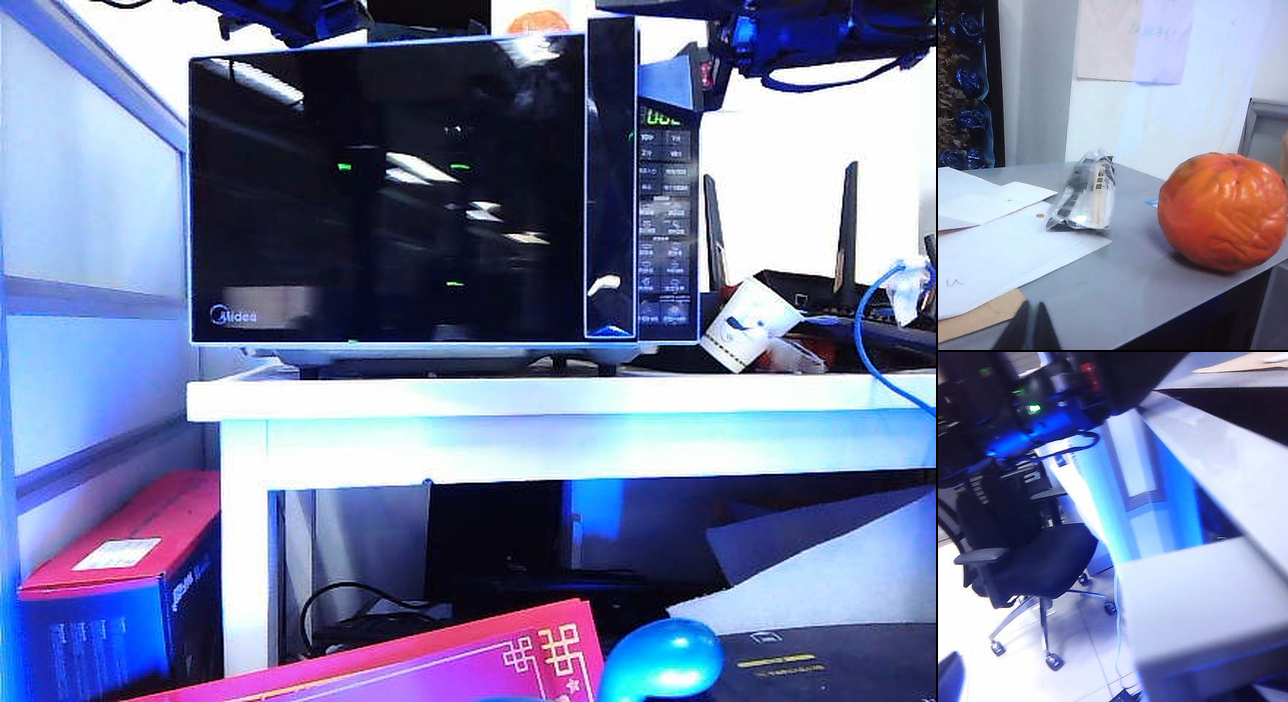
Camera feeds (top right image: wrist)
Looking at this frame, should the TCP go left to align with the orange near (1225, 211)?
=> No.
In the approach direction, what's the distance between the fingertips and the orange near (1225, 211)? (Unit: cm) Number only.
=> 9.1
